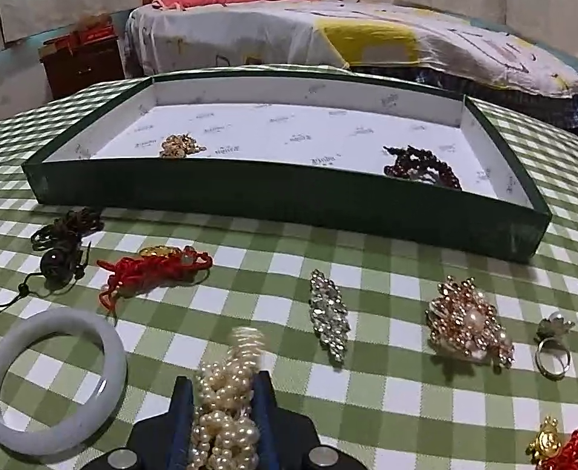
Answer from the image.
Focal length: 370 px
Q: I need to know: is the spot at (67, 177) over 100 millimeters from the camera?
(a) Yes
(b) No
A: a
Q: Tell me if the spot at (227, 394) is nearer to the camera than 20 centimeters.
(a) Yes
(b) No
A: a
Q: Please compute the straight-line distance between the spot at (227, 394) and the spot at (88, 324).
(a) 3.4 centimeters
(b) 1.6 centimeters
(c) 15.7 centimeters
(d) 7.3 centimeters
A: d
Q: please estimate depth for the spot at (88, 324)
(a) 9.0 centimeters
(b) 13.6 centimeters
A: b
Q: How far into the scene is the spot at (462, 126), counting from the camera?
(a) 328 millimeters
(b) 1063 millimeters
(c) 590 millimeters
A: a
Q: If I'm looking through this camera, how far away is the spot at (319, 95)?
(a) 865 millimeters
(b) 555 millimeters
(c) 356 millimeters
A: c
